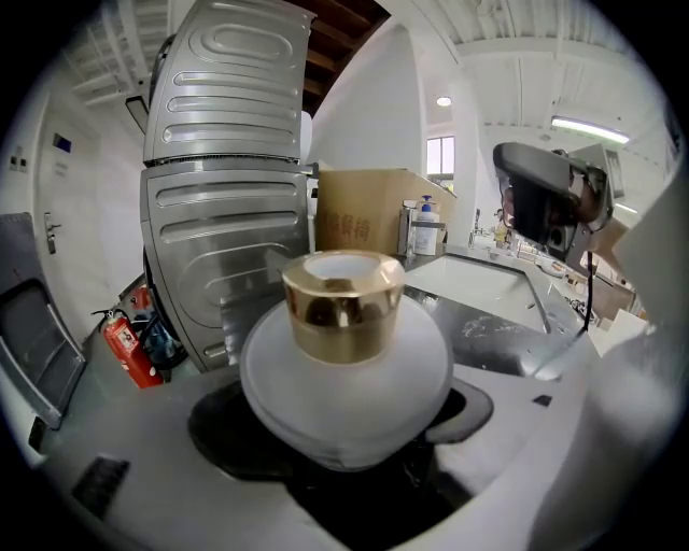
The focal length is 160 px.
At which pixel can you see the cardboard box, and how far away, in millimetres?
(x=367, y=221), 603 mm
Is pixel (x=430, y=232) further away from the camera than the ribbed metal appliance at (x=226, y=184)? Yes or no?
yes
